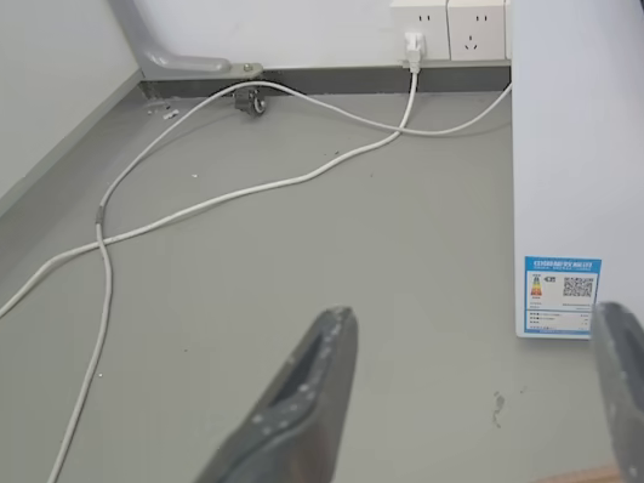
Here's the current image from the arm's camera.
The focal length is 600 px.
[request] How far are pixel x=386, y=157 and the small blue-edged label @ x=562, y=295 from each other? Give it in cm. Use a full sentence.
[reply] The 3D distance between pixel x=386, y=157 and the small blue-edged label @ x=562, y=295 comes to 51.9 cm.
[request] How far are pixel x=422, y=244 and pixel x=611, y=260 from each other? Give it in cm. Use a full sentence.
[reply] The 3D distance between pixel x=422, y=244 and pixel x=611, y=260 comes to 34.4 cm.
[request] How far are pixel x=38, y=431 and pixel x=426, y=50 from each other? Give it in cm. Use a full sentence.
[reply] The 3D distance between pixel x=38, y=431 and pixel x=426, y=50 comes to 81.9 cm.
